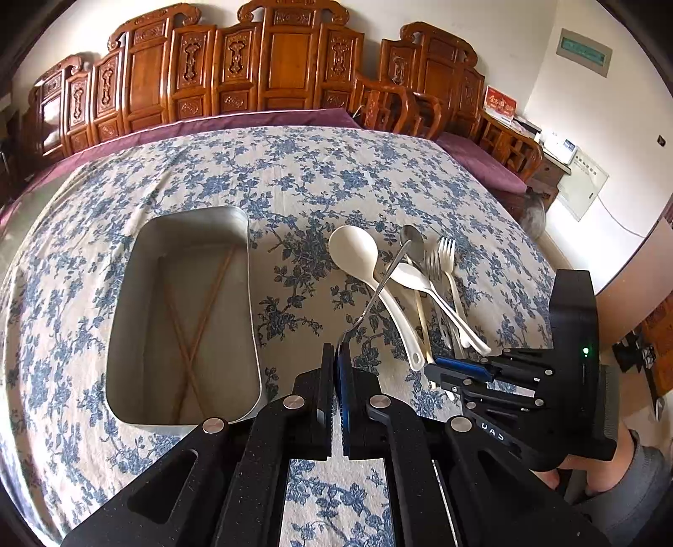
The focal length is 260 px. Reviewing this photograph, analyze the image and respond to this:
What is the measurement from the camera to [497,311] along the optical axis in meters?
0.287

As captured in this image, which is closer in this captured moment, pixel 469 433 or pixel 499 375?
pixel 469 433

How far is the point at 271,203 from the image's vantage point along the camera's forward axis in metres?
0.341

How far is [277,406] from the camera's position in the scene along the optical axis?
7.5 cm

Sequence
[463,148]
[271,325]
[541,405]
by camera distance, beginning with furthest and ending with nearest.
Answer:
1. [463,148]
2. [271,325]
3. [541,405]

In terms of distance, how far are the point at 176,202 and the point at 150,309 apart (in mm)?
189

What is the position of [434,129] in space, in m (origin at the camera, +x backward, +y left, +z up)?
(-0.711, -0.332, 0.530)

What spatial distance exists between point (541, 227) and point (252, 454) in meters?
2.013

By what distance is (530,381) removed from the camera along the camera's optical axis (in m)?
0.156

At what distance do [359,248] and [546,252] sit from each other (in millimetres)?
1810

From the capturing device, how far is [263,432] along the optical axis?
6.3 centimetres

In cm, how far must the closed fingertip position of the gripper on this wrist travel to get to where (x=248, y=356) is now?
11.3

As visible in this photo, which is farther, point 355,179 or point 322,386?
point 355,179

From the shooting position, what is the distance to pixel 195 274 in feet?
0.818

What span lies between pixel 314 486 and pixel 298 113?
3.974 feet

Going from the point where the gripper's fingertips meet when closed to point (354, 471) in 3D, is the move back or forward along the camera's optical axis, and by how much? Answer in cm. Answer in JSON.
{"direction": "forward", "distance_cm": 3.3}

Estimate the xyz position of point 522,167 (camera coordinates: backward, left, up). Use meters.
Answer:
(-1.005, -0.993, 0.633)

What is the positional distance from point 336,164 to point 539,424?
1.558 feet

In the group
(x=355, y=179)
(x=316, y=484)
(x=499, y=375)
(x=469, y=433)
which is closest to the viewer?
(x=469, y=433)

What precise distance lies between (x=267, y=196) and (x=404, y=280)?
8.94 inches

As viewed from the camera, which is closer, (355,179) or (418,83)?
(355,179)

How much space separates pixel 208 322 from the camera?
0.726 feet

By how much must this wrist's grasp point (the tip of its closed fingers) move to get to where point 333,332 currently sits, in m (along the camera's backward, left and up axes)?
(-0.108, 0.002, -0.008)

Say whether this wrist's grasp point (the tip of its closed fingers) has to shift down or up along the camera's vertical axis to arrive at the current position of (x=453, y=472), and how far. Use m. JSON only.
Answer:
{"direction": "down", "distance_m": 0.017}

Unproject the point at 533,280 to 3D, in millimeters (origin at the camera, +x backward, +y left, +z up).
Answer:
(-345, -335, 11)

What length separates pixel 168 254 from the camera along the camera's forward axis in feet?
0.829

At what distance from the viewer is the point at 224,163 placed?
402 millimetres
